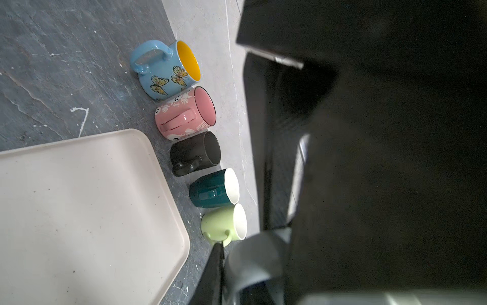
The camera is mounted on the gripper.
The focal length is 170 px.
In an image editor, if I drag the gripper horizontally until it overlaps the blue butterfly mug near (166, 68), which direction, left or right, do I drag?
left
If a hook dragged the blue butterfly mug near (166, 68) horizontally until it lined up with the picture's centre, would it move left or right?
right
